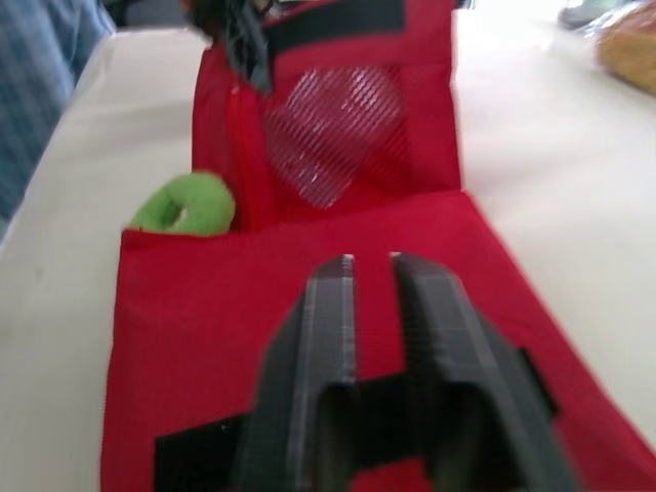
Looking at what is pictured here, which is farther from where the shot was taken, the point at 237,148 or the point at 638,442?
the point at 237,148

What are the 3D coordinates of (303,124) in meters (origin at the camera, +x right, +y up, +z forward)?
(-0.017, 0.080, 0.265)

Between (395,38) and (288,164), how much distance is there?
0.106m

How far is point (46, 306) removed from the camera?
0.744 feet

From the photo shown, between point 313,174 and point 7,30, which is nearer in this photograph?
point 313,174

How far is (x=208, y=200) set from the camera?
0.796ft

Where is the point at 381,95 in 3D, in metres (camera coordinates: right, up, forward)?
(0.035, 0.098, 0.262)

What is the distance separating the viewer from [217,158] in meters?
0.270

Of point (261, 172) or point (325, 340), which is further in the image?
point (261, 172)

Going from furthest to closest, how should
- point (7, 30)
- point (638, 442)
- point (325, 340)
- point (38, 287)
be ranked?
point (7, 30) > point (38, 287) > point (638, 442) > point (325, 340)

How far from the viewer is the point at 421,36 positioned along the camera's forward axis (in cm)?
25.5

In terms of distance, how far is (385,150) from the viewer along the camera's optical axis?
0.265 metres

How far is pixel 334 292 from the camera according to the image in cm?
7.4

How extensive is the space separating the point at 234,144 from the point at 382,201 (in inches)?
4.13

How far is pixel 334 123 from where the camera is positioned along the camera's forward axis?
10.42 inches

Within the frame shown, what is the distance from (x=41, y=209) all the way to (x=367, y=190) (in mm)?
240

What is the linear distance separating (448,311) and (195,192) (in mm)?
211

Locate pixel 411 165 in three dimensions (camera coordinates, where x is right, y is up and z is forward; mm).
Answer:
(54, 53, 263)

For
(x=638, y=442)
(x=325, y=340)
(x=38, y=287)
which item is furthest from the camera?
(x=38, y=287)

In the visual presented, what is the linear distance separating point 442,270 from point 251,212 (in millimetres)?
190

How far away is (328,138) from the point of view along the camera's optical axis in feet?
0.872

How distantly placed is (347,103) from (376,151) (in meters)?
0.037

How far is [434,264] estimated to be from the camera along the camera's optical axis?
8.0cm
